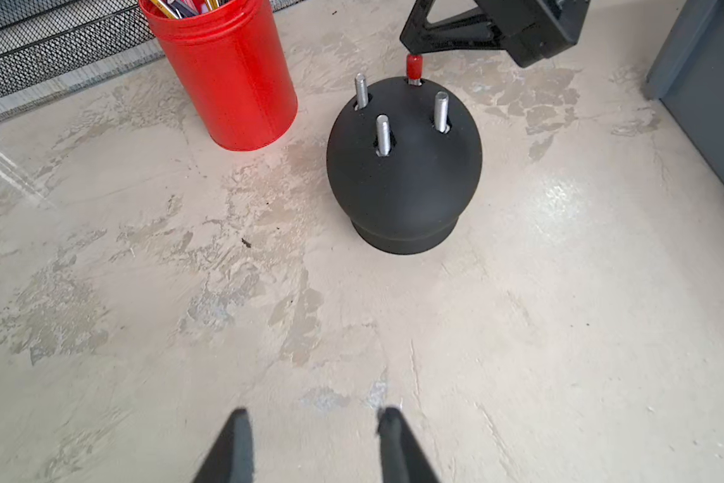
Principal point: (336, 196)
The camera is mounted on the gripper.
Operator: What is the position of the tall red cylindrical cup relative to the gripper's fingertip point, as x, y, z in centimeters with camera axes x right, y down, z forward?
Robot: -7.9, -16.1, 25.4
